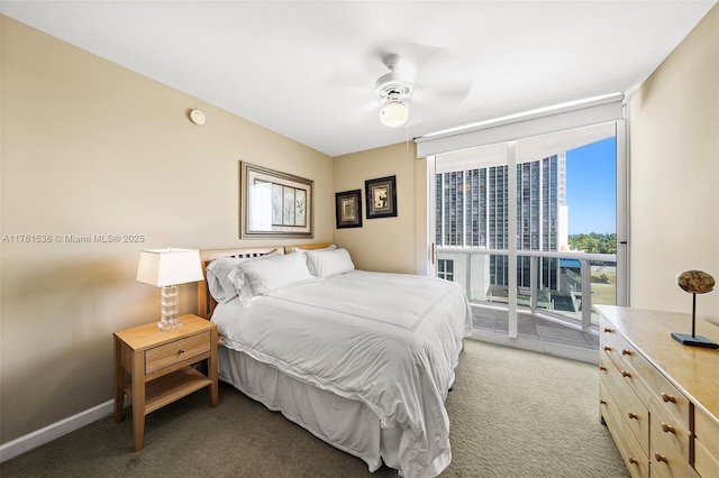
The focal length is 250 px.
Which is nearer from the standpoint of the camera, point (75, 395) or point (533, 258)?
point (75, 395)

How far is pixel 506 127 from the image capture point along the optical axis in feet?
9.13

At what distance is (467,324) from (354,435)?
169 centimetres

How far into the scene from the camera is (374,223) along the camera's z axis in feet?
12.1

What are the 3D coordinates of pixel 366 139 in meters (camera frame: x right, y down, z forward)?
(0.10, -1.31, 3.35)

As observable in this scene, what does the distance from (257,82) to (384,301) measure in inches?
80.2

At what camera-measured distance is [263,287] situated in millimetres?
2100

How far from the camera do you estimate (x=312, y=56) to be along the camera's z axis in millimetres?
1779

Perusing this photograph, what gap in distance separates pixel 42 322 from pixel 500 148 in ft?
14.3

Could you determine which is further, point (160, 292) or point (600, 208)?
point (600, 208)

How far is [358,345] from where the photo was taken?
1420mm

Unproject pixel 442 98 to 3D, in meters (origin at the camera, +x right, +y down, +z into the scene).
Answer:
(0.76, -1.29, 2.33)

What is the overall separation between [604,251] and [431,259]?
5.74ft

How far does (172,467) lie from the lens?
140cm

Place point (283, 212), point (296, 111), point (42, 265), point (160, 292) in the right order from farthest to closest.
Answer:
point (283, 212)
point (296, 111)
point (160, 292)
point (42, 265)

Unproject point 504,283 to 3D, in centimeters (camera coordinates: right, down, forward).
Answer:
(191, 58, 335)

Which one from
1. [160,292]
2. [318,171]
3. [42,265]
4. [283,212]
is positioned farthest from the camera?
[318,171]

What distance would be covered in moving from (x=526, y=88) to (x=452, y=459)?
2.80 m

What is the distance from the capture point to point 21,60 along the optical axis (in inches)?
59.5

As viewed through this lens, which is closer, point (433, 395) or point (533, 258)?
point (433, 395)

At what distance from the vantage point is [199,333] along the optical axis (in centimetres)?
180

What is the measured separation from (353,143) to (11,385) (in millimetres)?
3509

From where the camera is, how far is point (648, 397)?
110 cm
